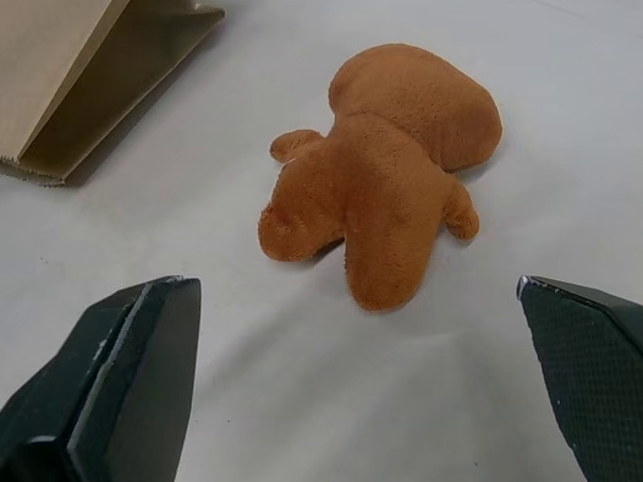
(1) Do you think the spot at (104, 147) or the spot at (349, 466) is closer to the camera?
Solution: The spot at (349, 466).
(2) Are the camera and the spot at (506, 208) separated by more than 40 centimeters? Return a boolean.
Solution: False
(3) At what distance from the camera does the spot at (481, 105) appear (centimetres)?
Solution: 18.3 centimeters.
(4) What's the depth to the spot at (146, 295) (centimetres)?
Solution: 7.7 centimeters.
